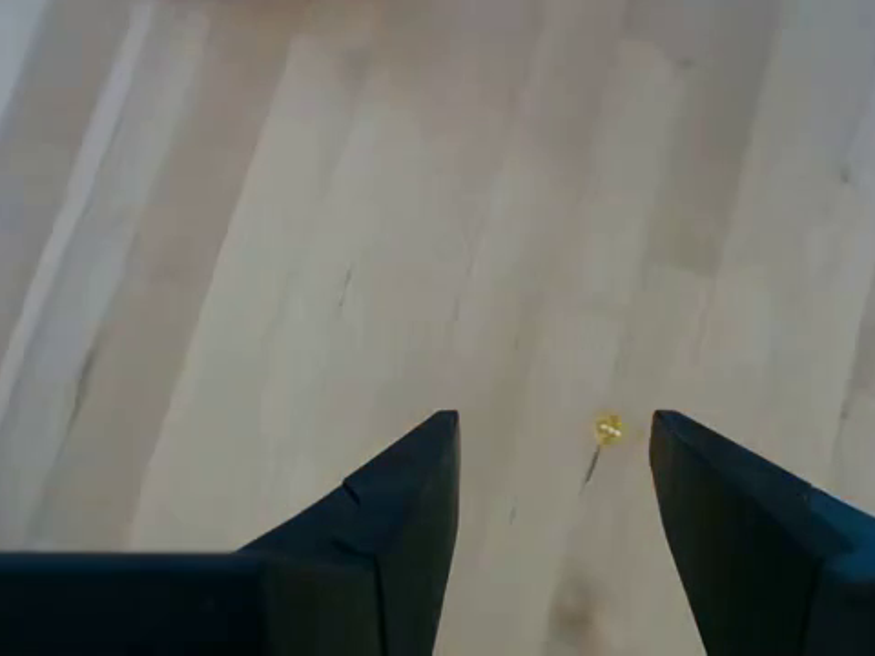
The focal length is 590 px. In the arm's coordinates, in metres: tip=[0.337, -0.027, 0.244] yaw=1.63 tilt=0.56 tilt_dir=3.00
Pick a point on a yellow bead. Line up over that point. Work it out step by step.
Yellow bead: at (609, 432)
Where the gripper would land: (463, 446)
Offset right in the picture ≈ 0.090 m
Offset up in the picture ≈ 0.009 m
Picture right, in the arm's axes = (cos(yaw), sin(yaw)) = (cos(1.63), sin(1.63)) = (-0.059, 0.998)
Picture up, in the arm's axes = (-sin(yaw), cos(yaw)) = (-0.998, -0.059)
Move = offset right * picture right + offset up * picture up = 0.090 * (-0.059, 0.998) + 0.009 * (-0.998, -0.059) = (-0.014, 0.089) m
Goal = tip + move = (0.337, -0.027) + (-0.014, 0.089) = (0.323, 0.062) m
Distance to move = sqrt((-0.014)^2 + 0.089^2) = 0.090 m
Lined up before moving (within 0.02 m)? 0.090 >= 0.02, so no
